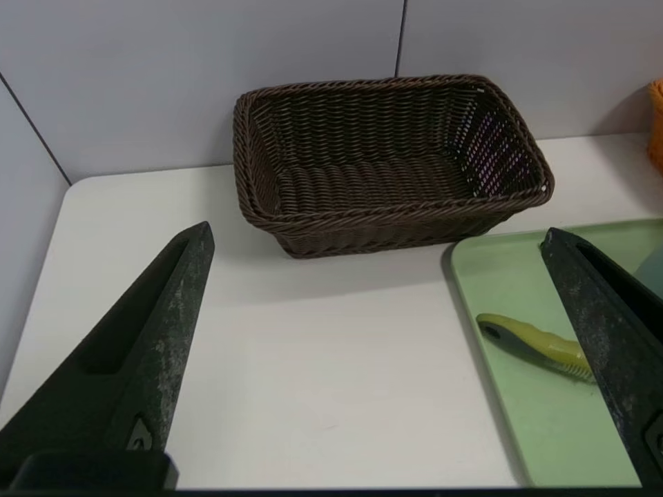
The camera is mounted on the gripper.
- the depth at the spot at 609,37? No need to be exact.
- It's about 0.50m away.
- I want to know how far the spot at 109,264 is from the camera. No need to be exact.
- The camera is 0.48m from the spot at 109,264.
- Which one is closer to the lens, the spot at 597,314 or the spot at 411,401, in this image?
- It's the spot at 597,314.
